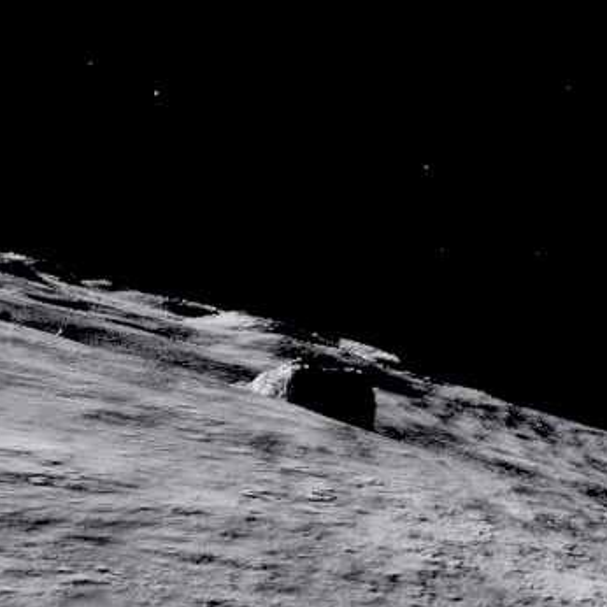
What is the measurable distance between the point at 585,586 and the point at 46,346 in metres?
38.8

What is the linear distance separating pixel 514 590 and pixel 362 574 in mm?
5333

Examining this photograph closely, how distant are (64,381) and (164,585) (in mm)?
23178

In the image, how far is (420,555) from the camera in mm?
16226

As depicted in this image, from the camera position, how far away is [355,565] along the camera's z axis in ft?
45.1

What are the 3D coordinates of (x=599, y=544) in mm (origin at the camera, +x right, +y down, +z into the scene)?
(14100, 11636, 24922)

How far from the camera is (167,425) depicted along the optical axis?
26657mm

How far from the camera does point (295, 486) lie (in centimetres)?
2111

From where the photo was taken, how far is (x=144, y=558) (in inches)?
428

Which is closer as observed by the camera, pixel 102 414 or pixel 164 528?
pixel 164 528

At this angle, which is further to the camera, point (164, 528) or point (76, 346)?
point (76, 346)

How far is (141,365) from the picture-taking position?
156 feet

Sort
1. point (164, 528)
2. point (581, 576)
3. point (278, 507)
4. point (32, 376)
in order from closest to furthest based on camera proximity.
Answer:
point (164, 528), point (278, 507), point (581, 576), point (32, 376)

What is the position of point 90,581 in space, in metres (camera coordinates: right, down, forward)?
(-3.70, 4.90, 9.32)

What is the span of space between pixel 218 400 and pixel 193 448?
54.7ft

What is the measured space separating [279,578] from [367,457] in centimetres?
2251

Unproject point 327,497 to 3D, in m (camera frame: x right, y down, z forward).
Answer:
(0.93, 7.61, 20.74)

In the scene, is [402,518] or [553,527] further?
[553,527]

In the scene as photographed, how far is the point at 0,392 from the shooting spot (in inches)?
934

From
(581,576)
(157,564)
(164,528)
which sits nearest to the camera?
(157,564)

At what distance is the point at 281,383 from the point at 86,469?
42194 millimetres

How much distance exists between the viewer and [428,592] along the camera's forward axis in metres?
13.2

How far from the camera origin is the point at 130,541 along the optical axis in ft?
38.0
